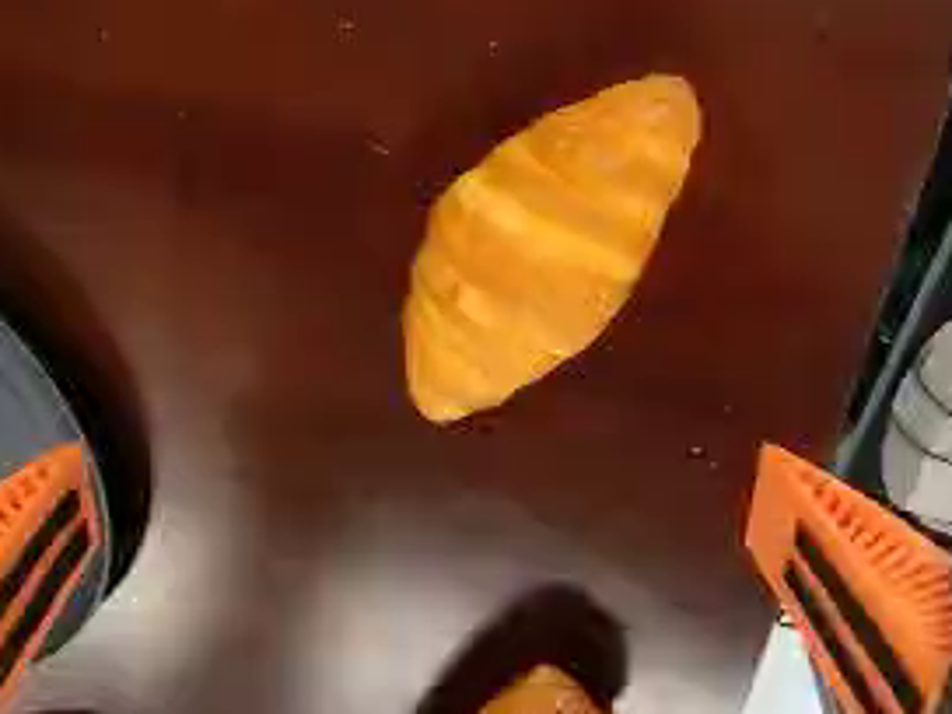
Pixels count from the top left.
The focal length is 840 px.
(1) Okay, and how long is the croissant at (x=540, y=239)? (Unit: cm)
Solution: 12.1 cm
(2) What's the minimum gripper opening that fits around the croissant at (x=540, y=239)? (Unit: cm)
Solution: 6.2 cm
